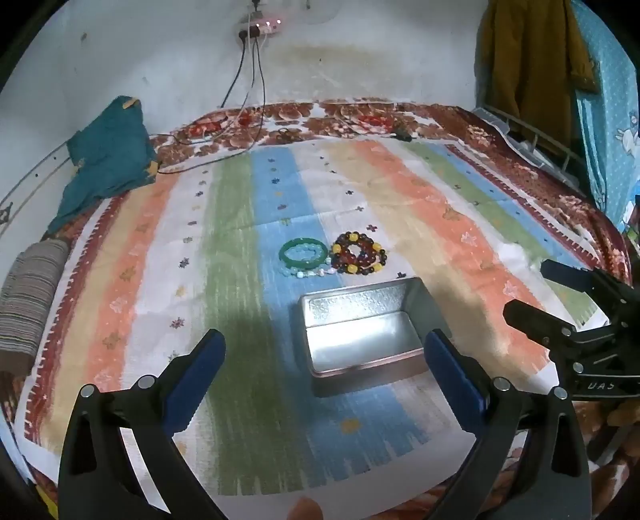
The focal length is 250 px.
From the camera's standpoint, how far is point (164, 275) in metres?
0.340

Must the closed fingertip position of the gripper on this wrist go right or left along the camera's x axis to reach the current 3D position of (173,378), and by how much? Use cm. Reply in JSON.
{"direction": "left", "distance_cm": 5.2}

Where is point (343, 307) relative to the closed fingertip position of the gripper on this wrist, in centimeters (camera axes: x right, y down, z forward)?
(2.2, 1.4, 14.5)

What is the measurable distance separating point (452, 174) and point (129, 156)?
104.0 centimetres

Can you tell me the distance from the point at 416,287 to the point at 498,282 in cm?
19.9

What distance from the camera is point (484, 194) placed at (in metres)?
0.552

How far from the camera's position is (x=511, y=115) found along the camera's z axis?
77.7 centimetres

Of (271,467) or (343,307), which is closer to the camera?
(271,467)

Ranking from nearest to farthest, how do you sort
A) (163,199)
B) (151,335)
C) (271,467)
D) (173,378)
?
(173,378)
(271,467)
(151,335)
(163,199)

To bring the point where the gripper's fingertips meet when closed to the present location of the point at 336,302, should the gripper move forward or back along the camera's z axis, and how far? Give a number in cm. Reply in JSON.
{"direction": "forward", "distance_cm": 13.7}

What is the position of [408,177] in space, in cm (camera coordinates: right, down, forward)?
(21.3, -21.8, 56.7)

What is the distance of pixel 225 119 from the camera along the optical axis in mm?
811

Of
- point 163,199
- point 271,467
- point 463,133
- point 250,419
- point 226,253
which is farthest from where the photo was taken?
point 463,133

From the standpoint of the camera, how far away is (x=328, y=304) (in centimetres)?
26.7

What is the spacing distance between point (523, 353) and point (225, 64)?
3.958 feet

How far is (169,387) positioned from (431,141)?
1.016 meters

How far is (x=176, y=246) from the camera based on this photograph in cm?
38.4

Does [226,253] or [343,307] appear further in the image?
[226,253]

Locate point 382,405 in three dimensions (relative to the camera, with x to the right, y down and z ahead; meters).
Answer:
(0.059, 0.144, 0.215)

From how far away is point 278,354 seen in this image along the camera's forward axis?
26.3cm

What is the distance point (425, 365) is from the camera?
22.8 cm

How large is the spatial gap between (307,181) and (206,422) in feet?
1.642

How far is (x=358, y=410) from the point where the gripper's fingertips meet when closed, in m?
0.143

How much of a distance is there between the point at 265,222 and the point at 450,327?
350 millimetres

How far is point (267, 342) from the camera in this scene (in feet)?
0.893

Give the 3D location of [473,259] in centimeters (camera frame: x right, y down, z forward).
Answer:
(26.3, -0.9, 37.9)

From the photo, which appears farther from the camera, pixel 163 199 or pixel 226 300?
pixel 163 199
